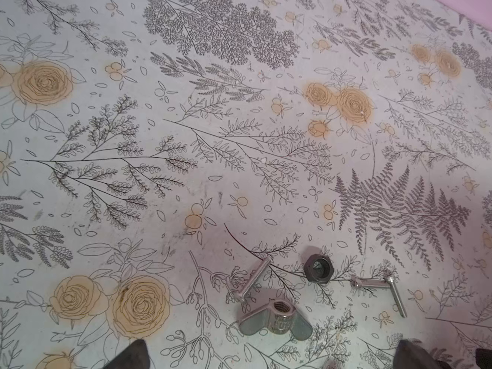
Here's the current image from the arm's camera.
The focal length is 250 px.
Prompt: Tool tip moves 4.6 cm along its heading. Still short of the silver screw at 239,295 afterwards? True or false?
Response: true

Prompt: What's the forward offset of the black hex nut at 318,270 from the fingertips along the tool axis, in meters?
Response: 0.102 m

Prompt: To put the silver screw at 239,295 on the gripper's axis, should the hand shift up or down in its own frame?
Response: down

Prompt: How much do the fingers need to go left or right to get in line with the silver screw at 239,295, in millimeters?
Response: 26 mm left

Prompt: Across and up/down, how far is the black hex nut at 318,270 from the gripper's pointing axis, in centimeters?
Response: 3.6 cm right / 5.0 cm down

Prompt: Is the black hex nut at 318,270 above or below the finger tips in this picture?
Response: above

